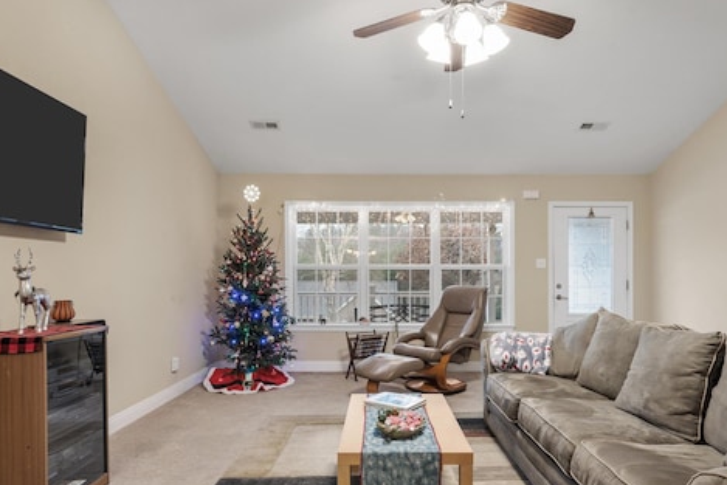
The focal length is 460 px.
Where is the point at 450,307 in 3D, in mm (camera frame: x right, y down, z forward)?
(922, 697, 4793)

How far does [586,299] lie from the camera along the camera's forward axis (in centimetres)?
545

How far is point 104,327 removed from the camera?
102 inches

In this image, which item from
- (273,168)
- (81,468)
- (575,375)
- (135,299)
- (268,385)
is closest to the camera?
(81,468)

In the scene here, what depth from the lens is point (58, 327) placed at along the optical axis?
2.42 meters

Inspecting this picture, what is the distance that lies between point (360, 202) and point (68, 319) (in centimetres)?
354

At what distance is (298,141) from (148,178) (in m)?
1.63

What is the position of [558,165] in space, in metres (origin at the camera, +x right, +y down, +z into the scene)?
(2.28, -0.89, 5.36)

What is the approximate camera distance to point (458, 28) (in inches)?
93.3

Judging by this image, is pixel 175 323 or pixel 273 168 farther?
pixel 273 168

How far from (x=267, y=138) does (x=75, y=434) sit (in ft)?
11.3

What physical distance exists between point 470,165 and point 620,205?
6.32 ft

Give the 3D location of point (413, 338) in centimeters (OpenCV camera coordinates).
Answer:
(52, 101, 471)

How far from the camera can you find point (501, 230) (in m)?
5.62

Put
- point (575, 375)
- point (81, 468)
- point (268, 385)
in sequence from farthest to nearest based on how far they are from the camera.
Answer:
point (268, 385) → point (575, 375) → point (81, 468)

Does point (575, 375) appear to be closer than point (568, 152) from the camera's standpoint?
Yes

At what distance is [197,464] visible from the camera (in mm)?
2712

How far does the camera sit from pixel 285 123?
4.76 metres

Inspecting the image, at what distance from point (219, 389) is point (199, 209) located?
1.90 m

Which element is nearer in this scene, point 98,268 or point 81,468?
point 81,468

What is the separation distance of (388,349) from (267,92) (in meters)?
3.09

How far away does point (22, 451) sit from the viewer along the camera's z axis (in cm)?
202

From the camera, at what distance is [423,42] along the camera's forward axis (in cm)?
271
